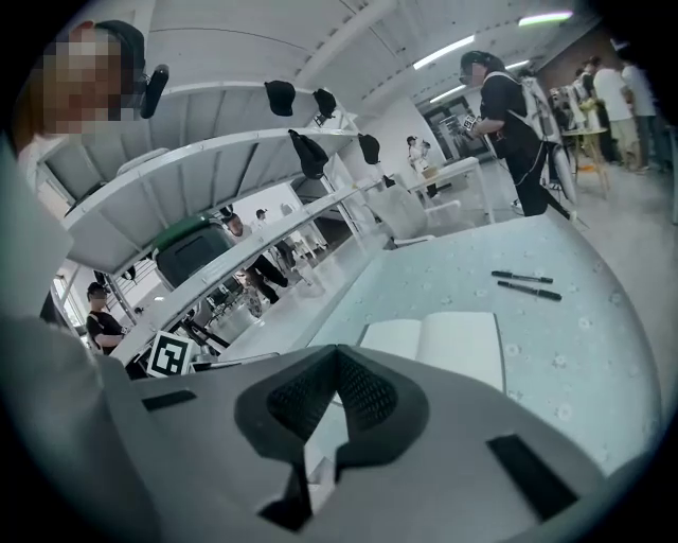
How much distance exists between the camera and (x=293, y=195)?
341.4 cm

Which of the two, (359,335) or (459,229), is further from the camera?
(459,229)

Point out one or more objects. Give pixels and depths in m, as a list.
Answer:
- notebook (444, 345): 0.241 m

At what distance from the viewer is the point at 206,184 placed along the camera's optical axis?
62.0cm

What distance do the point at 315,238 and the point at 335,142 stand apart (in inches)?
110.50

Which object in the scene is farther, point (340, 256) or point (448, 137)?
point (448, 137)

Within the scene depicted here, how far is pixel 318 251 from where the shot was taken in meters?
3.878

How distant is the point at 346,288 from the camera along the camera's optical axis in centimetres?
73.9

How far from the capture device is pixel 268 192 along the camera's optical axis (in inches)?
135.83

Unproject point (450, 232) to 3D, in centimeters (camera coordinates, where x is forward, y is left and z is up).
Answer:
(101.2, -80.4, 25.0)

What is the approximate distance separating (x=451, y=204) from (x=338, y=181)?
3.717ft

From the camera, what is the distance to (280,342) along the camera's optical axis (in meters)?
0.592

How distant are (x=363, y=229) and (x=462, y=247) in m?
1.332

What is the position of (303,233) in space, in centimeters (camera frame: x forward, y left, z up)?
(371.6, 86.2, 79.8)

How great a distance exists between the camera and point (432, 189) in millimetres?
3585

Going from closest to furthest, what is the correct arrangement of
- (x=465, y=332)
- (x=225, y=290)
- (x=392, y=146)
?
(x=465, y=332) < (x=392, y=146) < (x=225, y=290)

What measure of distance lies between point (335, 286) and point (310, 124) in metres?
1.669

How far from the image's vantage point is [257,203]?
140.00 inches
